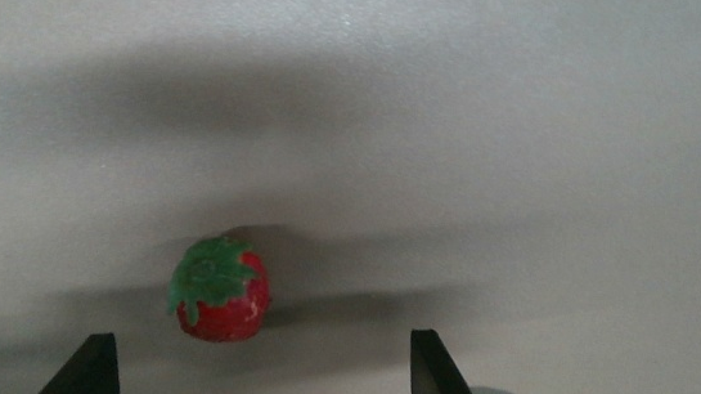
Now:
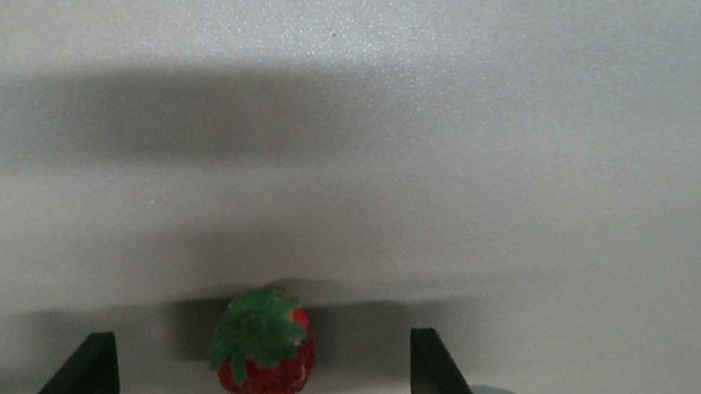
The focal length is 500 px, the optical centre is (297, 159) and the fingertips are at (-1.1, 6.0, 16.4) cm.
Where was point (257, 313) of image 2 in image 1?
[208, 258]
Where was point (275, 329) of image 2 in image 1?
[223, 271]
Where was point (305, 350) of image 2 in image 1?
[255, 290]
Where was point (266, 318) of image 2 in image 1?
[216, 262]
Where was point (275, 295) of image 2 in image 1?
[226, 241]
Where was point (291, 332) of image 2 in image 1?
[239, 273]
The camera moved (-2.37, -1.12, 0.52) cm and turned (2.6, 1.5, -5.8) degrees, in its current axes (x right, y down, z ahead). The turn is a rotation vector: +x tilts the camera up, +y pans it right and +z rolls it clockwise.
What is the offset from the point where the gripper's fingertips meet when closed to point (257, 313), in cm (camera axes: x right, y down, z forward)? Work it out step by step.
Match in image 1: (208, 258)
Lens distortion: small
Without the rotation = (208, 258) rotated by (-2.6, -1.5, 5.8) degrees = (183, 272)
Parallax in x = 183 - 257 = -74 px
Pixels from centre = 183 - 297 = -114 px
Depth = (focal length · move right - pixels from centre · move ahead) / parallax = (500 · (-2.37) - (-114) · 0.52) / (-74) = (-1185 - (-59.28)) / (-74) = -1125.72 / (-74) = 15.2 cm
Right of the camera = (x - centre x) · depth / focal length = (257 - 297) · 15.2 / 500 = -1.2 cm
Down from the camera = (y - centre y) · depth / focal length = (313 - 159) · 15.2 / 500 = 4.7 cm
Offset = (right, down, depth) - fingertips = (-1.2, 4.7, 15.2) - (-1.1, 6.0, 16.4) = (-0.1, -1.3, -1.2) cm
Between the fingers? maybe
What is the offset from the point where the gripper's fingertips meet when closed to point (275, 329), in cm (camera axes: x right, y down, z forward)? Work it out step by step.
Match in image 1: (223, 271)
Lens distortion: small
Without the rotation = (223, 271) rotated by (-2.6, -1.5, 5.8) degrees = (196, 287)
Parallax in x = 196 - 275 = -79 px
Pixels from centre = 196 - 297 = -101 px
Depth = (focal length · move right - pixels from centre · move ahead) / parallax = (500 · (-2.37) - (-101) · 0.52) / (-79) = (-1185 - (-52.52)) / (-79) = -1132.48 / (-79) = 14.3 cm
Right of the camera = (x - centre x) · depth / focal length = (275 - 297) · 14.3 / 500 = -0.6 cm
Down from the camera = (y - centre y) · depth / focal length = (329 - 159) · 14.3 / 500 = 4.9 cm
Offset = (right, down, depth) - fingertips = (-0.6, 4.9, 14.3) - (-1.1, 6.0, 16.4) = (0.5, -1.1, -2.1) cm
Between the fingers? maybe
